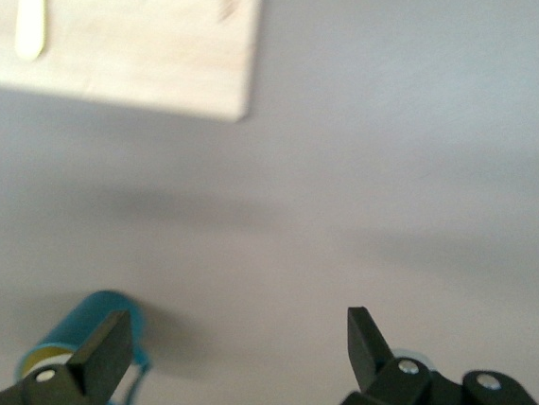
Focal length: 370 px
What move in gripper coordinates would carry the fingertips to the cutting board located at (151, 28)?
left by 3.5 inches / up by 6.8 inches / forward by 7.1 inches

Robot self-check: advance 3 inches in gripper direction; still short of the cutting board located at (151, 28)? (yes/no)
yes

